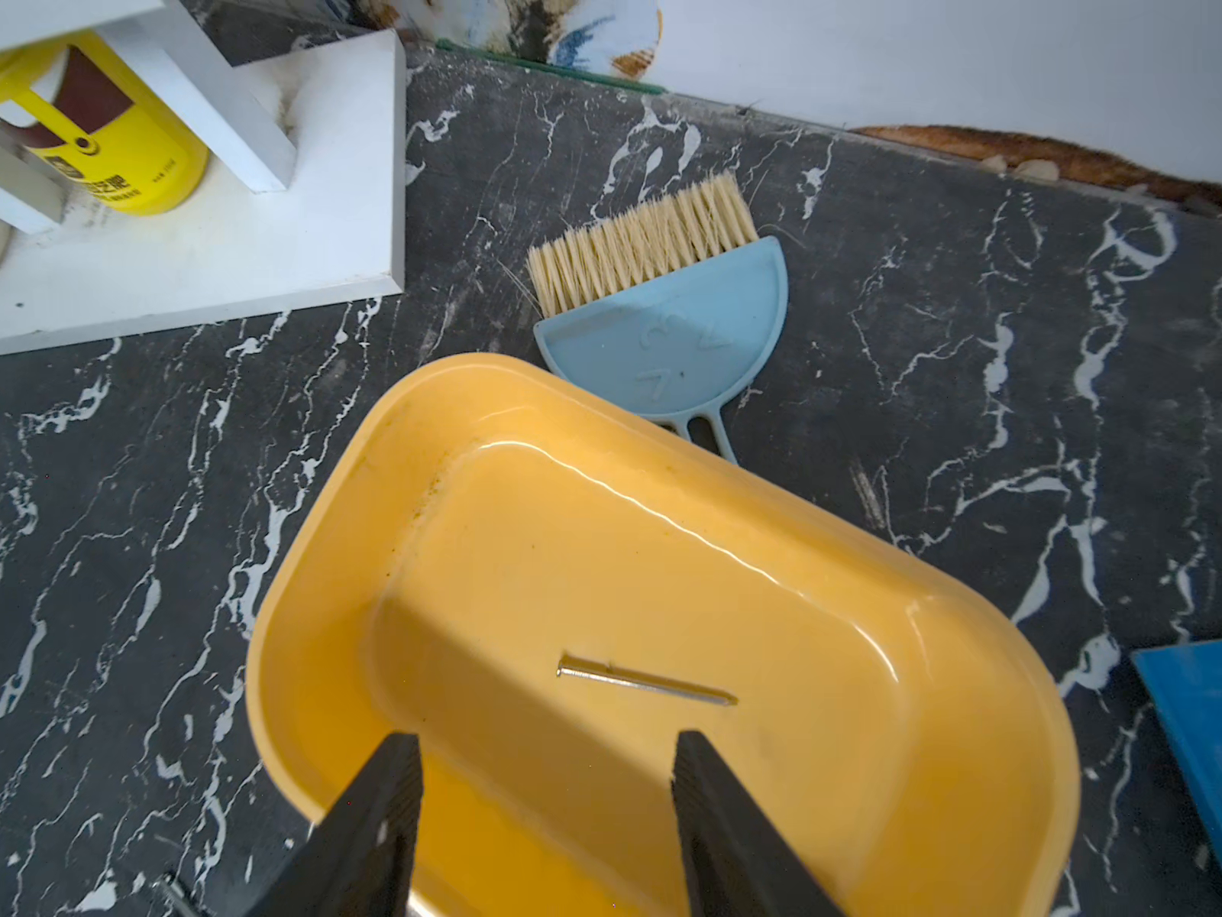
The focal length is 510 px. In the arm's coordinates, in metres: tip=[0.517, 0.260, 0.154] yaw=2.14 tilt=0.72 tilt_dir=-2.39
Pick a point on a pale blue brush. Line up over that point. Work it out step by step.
Pale blue brush: pixel (659, 318)
Going straight down, the gripper lands at: (598, 668)
Error right in the picture ≈ 0.033 m
Error up in the picture ≈ 0.152 m
Picture right, in the arm's axes = (cos(yaw), sin(yaw)) = (cos(2.14), sin(2.14)) = (-0.539, 0.842)
Picture up, in the arm's axes = (-sin(yaw), cos(yaw)) = (-0.842, -0.539)
Move = error right × picture right + error up × picture up = 0.033 × (-0.539, 0.842) + 0.152 × (-0.842, -0.539) = (-0.146, -0.054) m
Target = tip + move = (0.517, 0.260) + (-0.146, -0.054) = (0.371, 0.206) m
Distance to move = √((-0.146)² + (-0.054)²) = 0.156 m
Already lined up (within 0.02 m)? 0.156 ≥ 0.02, so no
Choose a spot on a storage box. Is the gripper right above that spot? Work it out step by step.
Storage box: pixel (327, 509)
Going straight down, the gripper lands at: (598, 668)
Error right in the picture ≈ -0.097 m
Error up in the picture ≈ 0.058 m
Picture right, in the arm's axes = (cos(yaw), sin(yaw)) = (cos(2.14), sin(2.14)) = (-0.539, 0.842)
Picture up, in the arm's axes = (-sin(yaw), cos(yaw)) = (-0.842, -0.539)
Move = error right × picture right + error up × picture up = -0.097 × (-0.539, 0.842) + 0.058 × (-0.842, -0.539) = (0.003, -0.113) m
Target = tip + move = (0.517, 0.260) + (0.003, -0.113) = (0.520, 0.147) m
Distance to move = √(0.003² + (-0.113)²) = 0.113 m
Lined up (within 0.02 m)? 0.113 ≥ 0.02, so no
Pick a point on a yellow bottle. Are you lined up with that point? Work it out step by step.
Yellow bottle: pixel (104, 134)
Going straight down, the gripper lands at: (598, 668)
Error right in the picture ≈ -0.232 m
Error up in the picture ≈ 0.233 m
Picture right, in the arm's axes = (cos(yaw), sin(yaw)) = (cos(2.14), sin(2.14)) = (-0.539, 0.842)
Picture up, in the arm's axes = (-sin(yaw), cos(yaw)) = (-0.842, -0.539)
Move = error right × picture right + error up × picture up = -0.232 × (-0.539, 0.842) + 0.233 × (-0.842, -0.539) = (-0.071, -0.321) m
Target = tip + move = (0.517, 0.260) + (-0.071, -0.321) = (0.446, -0.061) m
Distance to move = √((-0.071)² + (-0.321)²) = 0.329 m
Lined up (within 0.02 m)? 0.329 ≥ 0.02, so no
